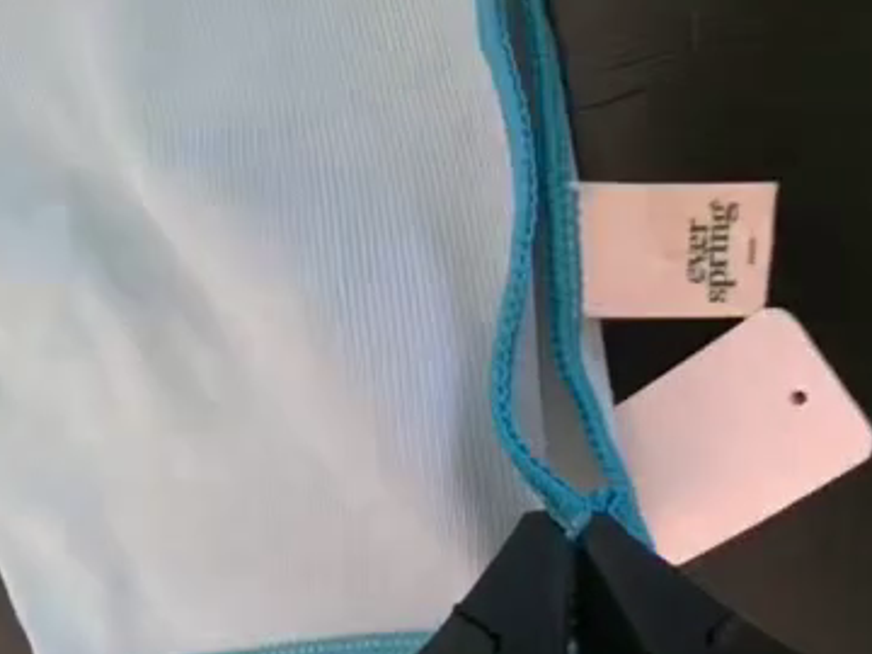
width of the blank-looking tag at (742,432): 1.7 inches.
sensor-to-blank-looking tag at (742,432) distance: 6.0 inches.
